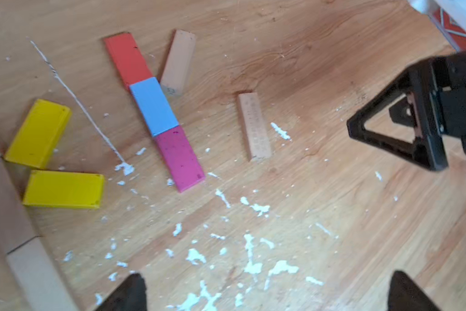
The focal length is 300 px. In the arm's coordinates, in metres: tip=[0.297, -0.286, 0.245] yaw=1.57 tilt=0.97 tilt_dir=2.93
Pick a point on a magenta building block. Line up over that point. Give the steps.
Magenta building block: pixel (179, 159)
Spot straight below the gripper: (196, 281)
Offset right in the picture ≈ -0.029 m
Offset up in the picture ≈ 0.105 m
Picture right, in the arm's axes = (cos(yaw), sin(yaw)) = (cos(1.57), sin(1.57)) = (0.001, 1.000)
Picture up, in the arm's axes = (-sin(yaw), cos(yaw)) = (-1.000, 0.001)
Move = offset right × picture right + offset up × picture up = -0.029 × (0.001, 1.000) + 0.105 × (-1.000, 0.001) = (-0.105, -0.029) m
Goal = tip + move = (0.297, -0.286) + (-0.105, -0.029) = (0.192, -0.315) m
Distance to move = √((-0.105)² + (-0.029)²) = 0.109 m
Lined up before the move (within 0.02 m)? 0.109 ≥ 0.02, so no
